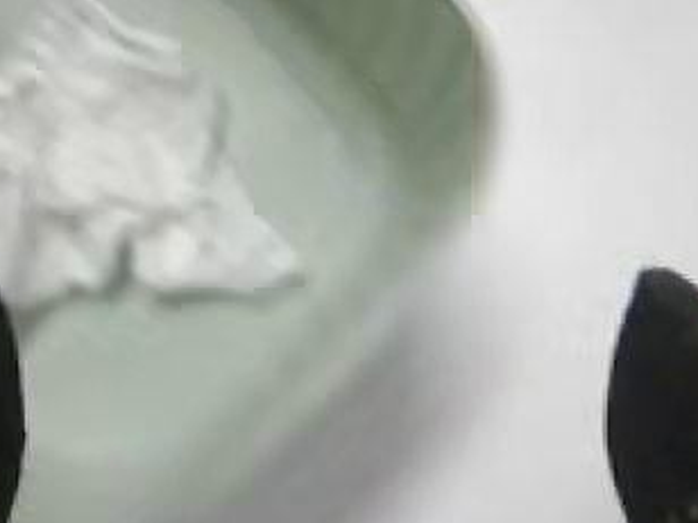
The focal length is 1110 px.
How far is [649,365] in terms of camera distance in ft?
0.36

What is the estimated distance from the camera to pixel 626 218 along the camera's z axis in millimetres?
316

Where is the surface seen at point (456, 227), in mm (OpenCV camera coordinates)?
(31, -10, 316)

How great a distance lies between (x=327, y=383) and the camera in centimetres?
30.7

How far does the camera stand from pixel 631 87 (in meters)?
0.33

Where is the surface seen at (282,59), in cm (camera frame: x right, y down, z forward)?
(-2.0, -6.0, 32.5)

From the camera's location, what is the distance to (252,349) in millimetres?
309

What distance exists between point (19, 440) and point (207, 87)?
0.21m

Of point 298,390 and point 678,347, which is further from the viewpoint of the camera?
point 298,390

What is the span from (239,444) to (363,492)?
0.116ft

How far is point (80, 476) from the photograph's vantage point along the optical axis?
0.30 metres

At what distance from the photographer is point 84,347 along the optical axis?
0.31 meters

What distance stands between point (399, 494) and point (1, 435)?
19.6cm

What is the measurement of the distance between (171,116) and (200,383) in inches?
2.99

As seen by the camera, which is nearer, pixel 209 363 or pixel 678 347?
pixel 678 347

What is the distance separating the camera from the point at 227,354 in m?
0.31

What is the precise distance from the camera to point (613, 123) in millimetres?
322

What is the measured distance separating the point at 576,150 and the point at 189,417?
13.2cm

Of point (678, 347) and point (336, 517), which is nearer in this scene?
point (678, 347)

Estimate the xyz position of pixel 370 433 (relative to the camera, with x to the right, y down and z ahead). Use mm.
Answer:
(6, 46, 304)
